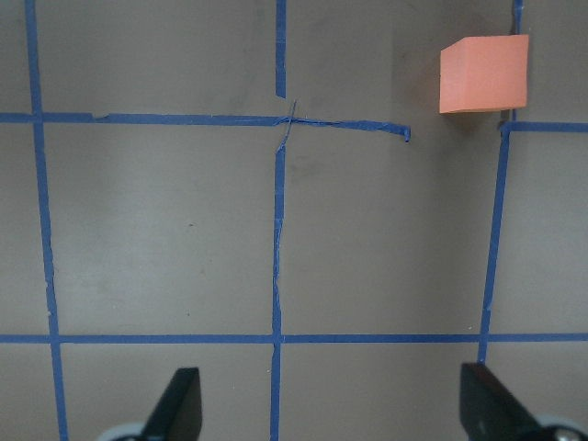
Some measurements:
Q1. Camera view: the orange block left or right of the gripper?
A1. right

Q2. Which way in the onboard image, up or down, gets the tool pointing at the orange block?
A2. up

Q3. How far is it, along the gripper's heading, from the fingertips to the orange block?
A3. 9.3 in

